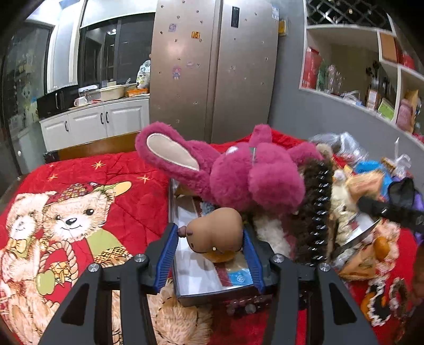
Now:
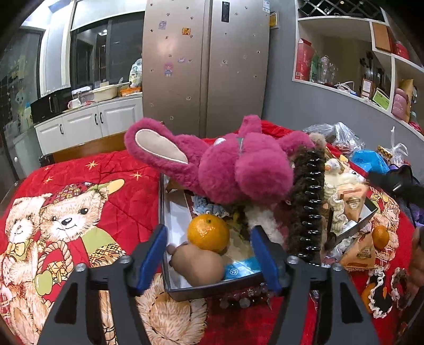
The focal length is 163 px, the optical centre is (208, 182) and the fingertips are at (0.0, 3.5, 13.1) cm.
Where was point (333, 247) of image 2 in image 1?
[336, 257]
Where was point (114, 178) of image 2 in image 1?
[120, 180]
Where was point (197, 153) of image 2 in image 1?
[208, 160]
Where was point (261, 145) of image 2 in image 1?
[273, 155]
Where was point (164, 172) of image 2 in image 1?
[175, 177]
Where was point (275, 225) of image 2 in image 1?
[283, 234]
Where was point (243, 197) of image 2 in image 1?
[253, 206]
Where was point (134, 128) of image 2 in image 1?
[145, 131]
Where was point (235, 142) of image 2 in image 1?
[248, 152]
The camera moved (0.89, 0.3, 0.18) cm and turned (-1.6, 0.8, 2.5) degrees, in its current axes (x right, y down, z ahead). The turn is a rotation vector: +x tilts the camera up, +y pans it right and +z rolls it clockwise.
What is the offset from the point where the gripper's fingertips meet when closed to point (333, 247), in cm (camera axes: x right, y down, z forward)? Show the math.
Match in image 1: (336, 257)
Lens distortion: too large to triangulate
Estimated depth ≈ 14.1 cm
Right of the camera ≈ 15.0 cm
Down from the camera ≈ 7.7 cm
From the fingertips = (right, down, depth) - fingertips = (15.0, 7.7, 14.1) - (0.0, 3.5, 13.1) = (15.0, 4.2, 1.0) cm
Would the fingertips close on that exact spot? no
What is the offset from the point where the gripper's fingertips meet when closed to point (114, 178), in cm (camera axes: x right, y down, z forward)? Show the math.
Match in image 1: (120, 180)
Lens distortion: too large to triangulate
Estimated depth ≈ 25.0 cm
Right of the camera ≈ -16.5 cm
Down from the camera ≈ -0.8 cm
From the fingertips = (right, down, depth) - fingertips = (-16.5, -0.8, 25.0) - (0.0, 3.5, 13.1) = (-16.5, -4.3, 11.9) cm
Would the fingertips close on that exact spot? no
